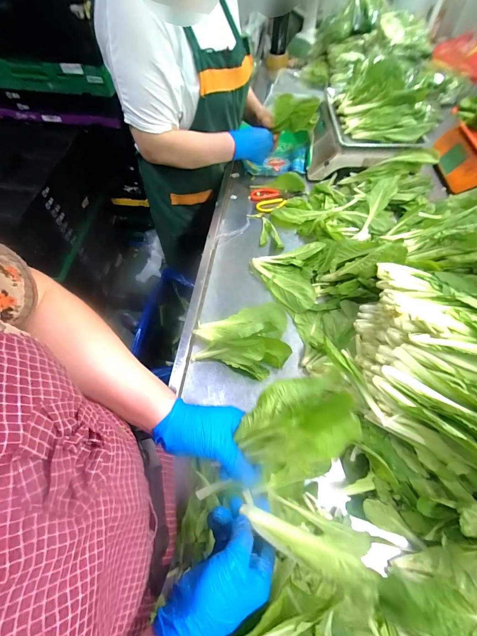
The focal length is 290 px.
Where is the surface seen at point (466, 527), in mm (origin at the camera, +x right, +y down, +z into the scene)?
(288, 265, 366)

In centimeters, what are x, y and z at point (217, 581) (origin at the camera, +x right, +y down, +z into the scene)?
(-2.0, 25.2, 27.6)

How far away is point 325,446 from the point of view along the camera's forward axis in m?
0.331

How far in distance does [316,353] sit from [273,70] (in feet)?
4.799

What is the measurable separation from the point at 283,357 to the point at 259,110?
0.720m

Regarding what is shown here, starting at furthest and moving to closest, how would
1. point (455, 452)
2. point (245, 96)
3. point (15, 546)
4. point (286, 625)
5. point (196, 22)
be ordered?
point (245, 96) > point (196, 22) > point (455, 452) > point (286, 625) > point (15, 546)

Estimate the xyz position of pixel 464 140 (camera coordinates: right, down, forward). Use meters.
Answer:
(0.651, -0.511, 0.832)

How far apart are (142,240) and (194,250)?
29.17 inches

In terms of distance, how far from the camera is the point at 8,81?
978 mm

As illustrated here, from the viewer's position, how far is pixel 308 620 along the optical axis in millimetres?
323

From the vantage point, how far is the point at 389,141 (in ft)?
2.631

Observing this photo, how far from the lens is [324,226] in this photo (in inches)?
28.54

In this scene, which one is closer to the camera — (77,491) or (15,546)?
(15,546)

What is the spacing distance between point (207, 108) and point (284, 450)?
0.788 metres

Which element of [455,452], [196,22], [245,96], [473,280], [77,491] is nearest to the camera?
[77,491]

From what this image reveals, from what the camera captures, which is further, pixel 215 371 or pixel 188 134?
pixel 188 134

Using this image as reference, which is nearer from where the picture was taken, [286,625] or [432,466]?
[286,625]

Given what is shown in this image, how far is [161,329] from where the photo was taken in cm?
95.4

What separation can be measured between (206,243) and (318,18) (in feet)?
4.718

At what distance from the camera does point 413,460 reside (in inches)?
16.93

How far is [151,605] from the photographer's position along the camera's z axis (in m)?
0.336

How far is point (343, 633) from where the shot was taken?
0.331 meters

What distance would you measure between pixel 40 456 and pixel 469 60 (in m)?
2.104
